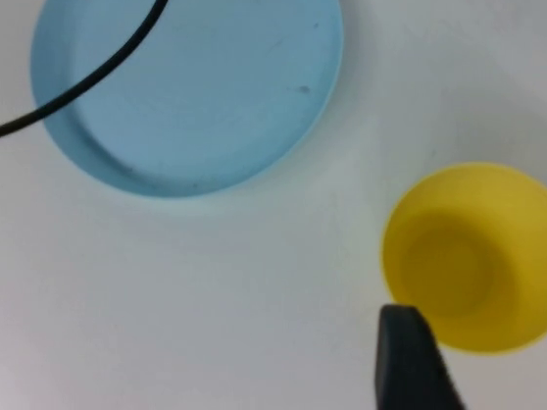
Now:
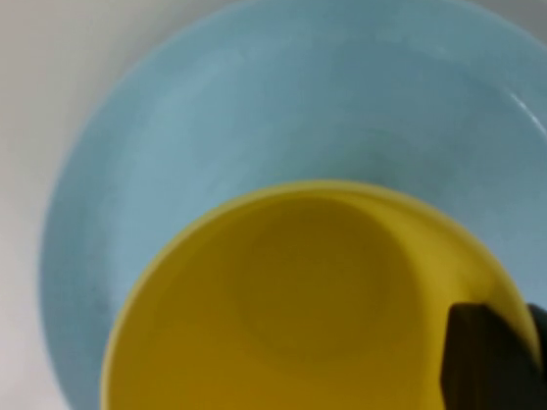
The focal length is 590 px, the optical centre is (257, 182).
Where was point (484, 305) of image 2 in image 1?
on the gripper
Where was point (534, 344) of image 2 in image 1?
on the gripper
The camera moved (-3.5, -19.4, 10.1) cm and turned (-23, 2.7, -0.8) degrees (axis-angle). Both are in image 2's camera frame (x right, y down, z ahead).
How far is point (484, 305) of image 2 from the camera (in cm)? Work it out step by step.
In image 1: it moves with the camera, so can't triangulate
Depth ≈ 11.4 cm
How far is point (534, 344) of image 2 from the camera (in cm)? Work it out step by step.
In image 1: it moves with the camera, so can't triangulate
Depth ≈ 9.9 cm
